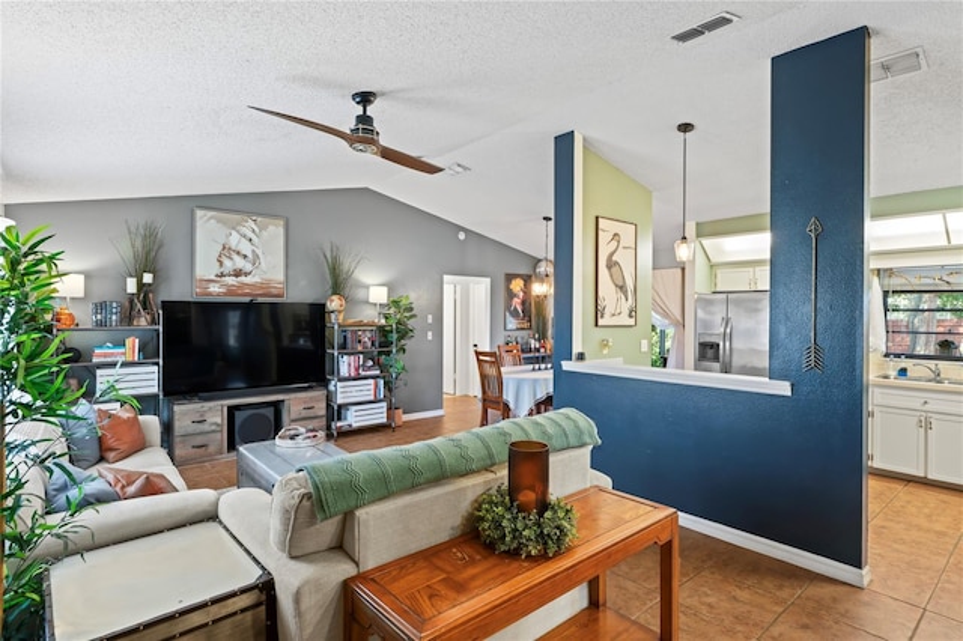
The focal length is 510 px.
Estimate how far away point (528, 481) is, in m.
1.644
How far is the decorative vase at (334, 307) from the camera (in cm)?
581.6
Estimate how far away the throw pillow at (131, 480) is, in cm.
243.2
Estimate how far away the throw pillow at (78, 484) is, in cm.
221.8
